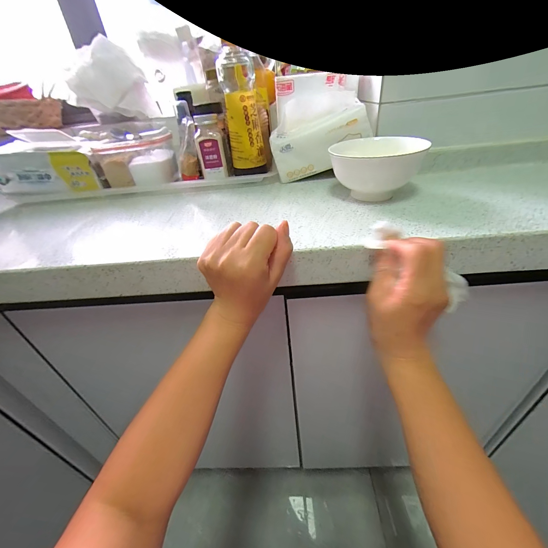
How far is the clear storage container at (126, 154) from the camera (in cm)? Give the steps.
Edge pixels: (88, 159), (175, 152)
Actual span: about 17.0 cm
Span in pixels = sqrt((175 - 88)^2 + (159 - 152)^2) = 87 px
Focal length: about 270 px
Depth = focal length * actual span / span in pixels = 270 * 17.0 / 87 = 52.8 cm
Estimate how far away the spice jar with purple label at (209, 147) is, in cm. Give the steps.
Edge pixels: (205, 114), (215, 180)
Actual span: about 12.2 cm
Span in pixels = sqrt((215 - 205)^2 + (180 - 114)^2) = 67 px
Depth = focal length * actual span / span in pixels = 270 * 12.2 / 67 = 49.2 cm
